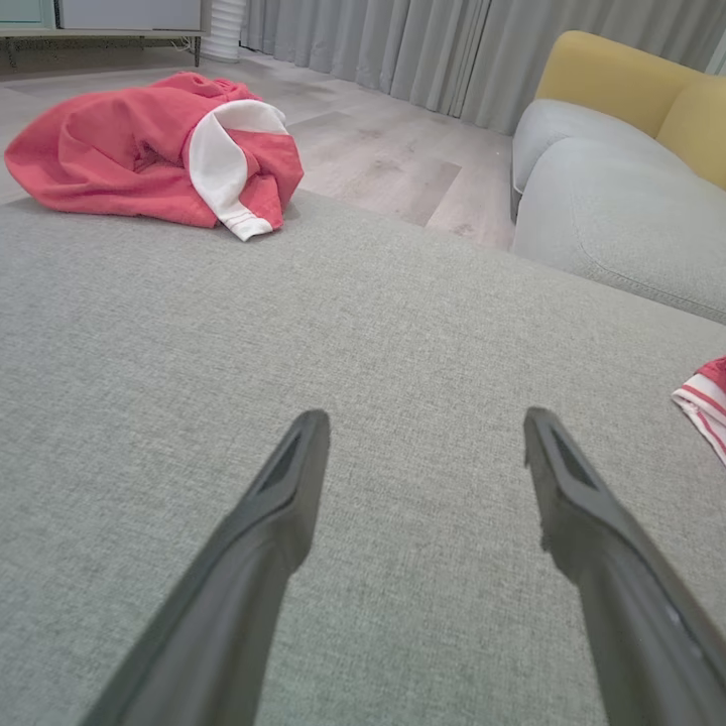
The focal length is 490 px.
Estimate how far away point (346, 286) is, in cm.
28.8
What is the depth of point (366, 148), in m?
2.052
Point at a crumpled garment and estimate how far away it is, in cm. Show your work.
Pixel: (151, 151)
Endpoints: (27, 126), (303, 170)
Apparent size = sqrt((303 - 27)^2 + (170 - 126)^2) = 279 px
True size: about 17.7 cm
Distance = focal length * true size / apparent size = 490 * 17.7 / 279 = 31.1 cm
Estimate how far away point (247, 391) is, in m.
0.203
